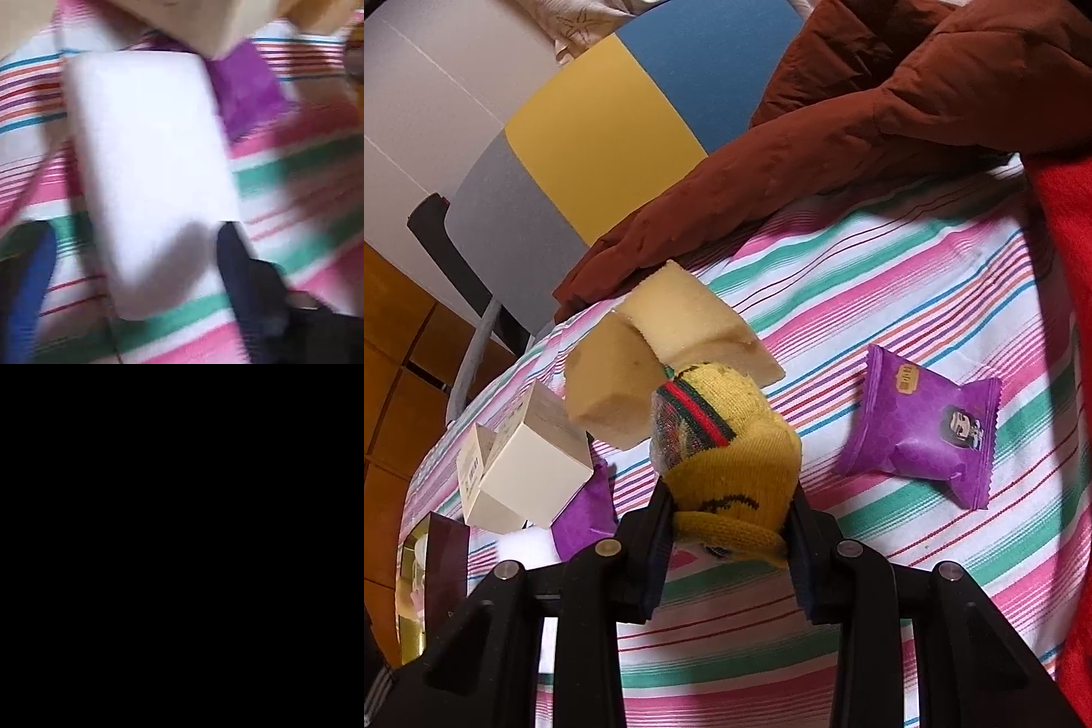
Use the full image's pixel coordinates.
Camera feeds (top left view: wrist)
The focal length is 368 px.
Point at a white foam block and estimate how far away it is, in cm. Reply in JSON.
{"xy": [153, 173], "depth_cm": 12.5}
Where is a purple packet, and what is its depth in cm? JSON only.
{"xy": [248, 87], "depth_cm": 15.8}
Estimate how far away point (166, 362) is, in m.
0.121
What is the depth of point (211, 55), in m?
0.148
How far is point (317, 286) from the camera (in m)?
0.156
